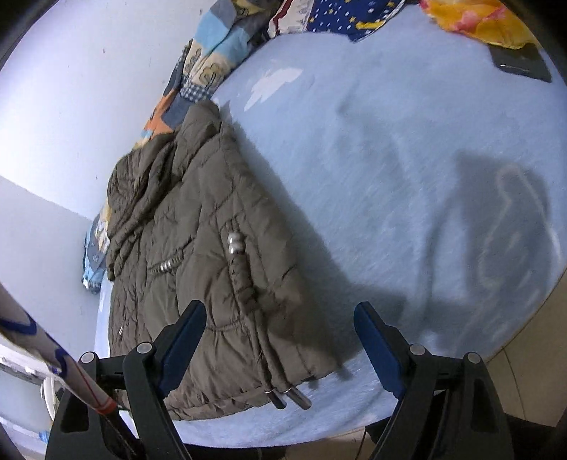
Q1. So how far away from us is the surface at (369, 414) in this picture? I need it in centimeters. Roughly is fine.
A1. 9 centimeters

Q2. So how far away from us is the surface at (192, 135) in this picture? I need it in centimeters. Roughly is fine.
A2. 35 centimeters

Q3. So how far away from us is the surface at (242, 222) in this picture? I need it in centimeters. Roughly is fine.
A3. 18 centimeters

